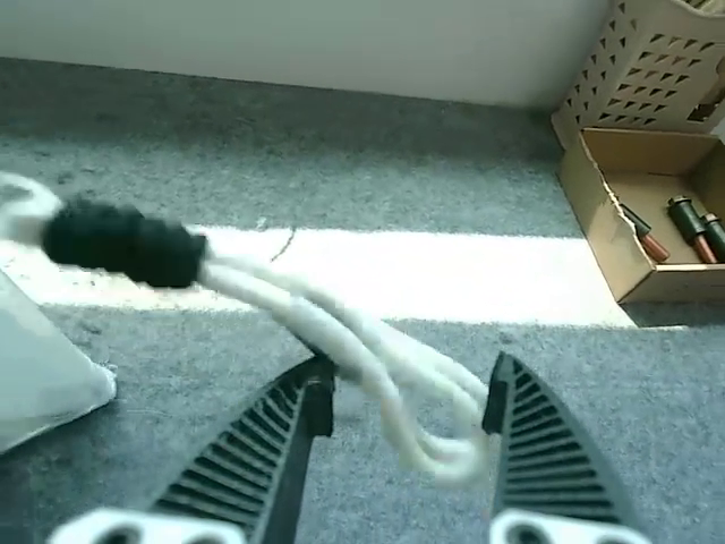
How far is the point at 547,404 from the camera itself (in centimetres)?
10.4

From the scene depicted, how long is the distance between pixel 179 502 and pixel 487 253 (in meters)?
0.355

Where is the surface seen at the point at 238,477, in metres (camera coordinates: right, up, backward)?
(-0.023, -0.035, -0.086)

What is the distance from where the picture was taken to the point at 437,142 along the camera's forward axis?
475mm

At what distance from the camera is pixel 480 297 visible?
1.255ft

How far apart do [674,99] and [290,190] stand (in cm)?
35.0

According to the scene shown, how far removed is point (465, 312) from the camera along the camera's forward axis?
371 mm

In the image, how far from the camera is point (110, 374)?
297 millimetres

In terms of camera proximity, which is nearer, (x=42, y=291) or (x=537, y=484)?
(x=537, y=484)

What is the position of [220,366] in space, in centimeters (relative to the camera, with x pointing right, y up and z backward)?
(-9.6, -5.8, -31.5)

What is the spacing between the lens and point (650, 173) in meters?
0.506

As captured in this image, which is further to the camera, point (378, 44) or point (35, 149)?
point (378, 44)

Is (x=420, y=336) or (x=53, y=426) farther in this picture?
(x=420, y=336)

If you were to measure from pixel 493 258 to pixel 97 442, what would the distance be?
29.4 centimetres

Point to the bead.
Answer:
(126, 243)

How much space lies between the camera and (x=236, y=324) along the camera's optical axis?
33.2 centimetres

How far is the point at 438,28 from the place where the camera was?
0.457 m

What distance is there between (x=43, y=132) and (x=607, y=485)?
450mm

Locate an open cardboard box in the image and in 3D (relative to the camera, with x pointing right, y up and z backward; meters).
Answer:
(589,183), at (0.181, 0.076, -0.435)

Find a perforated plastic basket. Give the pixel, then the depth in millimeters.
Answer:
(657, 58), 422 millimeters
